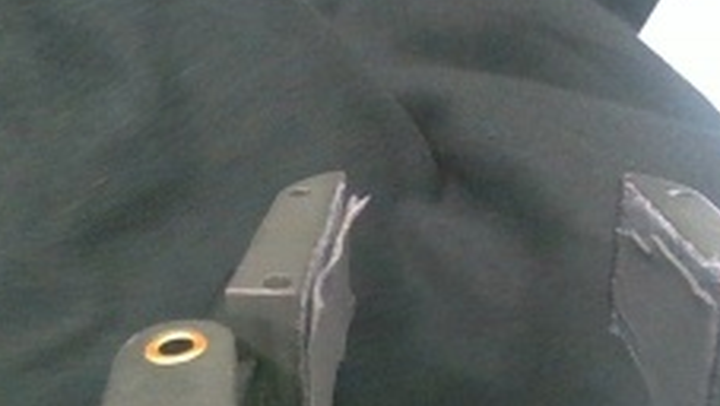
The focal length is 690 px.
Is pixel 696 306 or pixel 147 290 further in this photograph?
pixel 147 290

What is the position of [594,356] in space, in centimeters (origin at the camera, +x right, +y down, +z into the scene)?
(4.3, 2.8, 12.3)

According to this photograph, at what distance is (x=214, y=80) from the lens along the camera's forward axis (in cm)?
18.9

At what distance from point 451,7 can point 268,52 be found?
5.5 cm

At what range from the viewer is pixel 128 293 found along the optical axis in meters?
0.144

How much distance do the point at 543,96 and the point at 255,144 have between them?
7.5 centimetres

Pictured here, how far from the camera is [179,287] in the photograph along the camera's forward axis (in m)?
0.146

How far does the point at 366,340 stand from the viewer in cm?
13.4

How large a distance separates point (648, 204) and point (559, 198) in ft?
0.200

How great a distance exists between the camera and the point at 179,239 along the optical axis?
15.7 cm

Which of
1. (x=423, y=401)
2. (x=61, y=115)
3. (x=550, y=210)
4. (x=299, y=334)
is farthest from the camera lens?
(x=61, y=115)

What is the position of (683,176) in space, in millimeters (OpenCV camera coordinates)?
(76, -6, 154)

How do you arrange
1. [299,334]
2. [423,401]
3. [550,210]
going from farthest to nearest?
[550,210] → [423,401] → [299,334]

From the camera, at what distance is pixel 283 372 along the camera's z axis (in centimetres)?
7.3

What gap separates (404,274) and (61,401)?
68mm

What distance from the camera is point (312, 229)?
0.279 ft

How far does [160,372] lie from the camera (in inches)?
2.48

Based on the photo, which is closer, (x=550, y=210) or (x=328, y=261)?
(x=328, y=261)

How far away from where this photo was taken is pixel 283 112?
0.182m

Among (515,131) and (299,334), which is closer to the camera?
(299,334)

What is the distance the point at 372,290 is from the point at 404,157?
44 mm

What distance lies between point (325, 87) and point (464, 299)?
75 millimetres

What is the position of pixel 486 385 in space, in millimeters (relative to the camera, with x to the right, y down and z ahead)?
(23, 33, 123)
